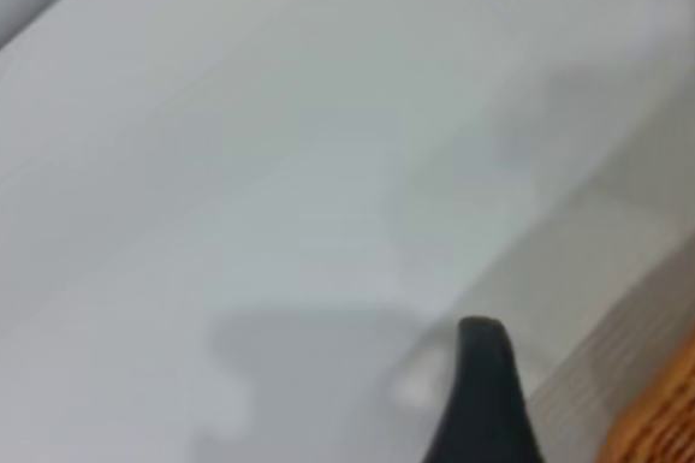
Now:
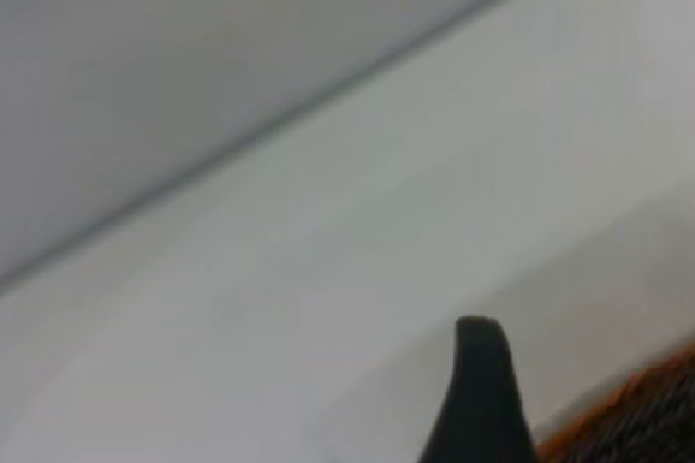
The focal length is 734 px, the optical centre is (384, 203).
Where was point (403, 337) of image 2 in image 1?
[273, 312]
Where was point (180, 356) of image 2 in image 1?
out of view
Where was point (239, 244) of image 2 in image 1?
out of view
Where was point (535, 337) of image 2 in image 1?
[468, 270]
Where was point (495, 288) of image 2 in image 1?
[397, 208]
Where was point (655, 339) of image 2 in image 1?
[638, 237]
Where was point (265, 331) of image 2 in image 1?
[53, 351]
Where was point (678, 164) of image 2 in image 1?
out of view
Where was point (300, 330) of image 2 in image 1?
[109, 336]
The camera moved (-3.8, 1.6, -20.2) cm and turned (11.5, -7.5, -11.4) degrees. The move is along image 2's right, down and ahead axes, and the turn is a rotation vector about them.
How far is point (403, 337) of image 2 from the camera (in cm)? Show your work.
In image 1: (273, 312)
Lens distortion: small
With the camera's turn undone = (273, 312) rotated by (-11.5, 7.5, 11.4) degrees = (332, 450)
Parallax in y = 450 − 337 = 113 px
Pixels from centre = 450 − 203 = 247 px
Depth = (focal length × move down − pixels from centre × move ahead) / parallax = (734 × 1.6 − 247 × (-20.2)) / 113 = (1174.4 − (-4989.4)) / 113 = 6163.8 / 113 = 54.5 cm
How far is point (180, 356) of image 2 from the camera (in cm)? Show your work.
In image 1: out of view, so can't triangulate
Depth by eye ≈ 54.8 cm
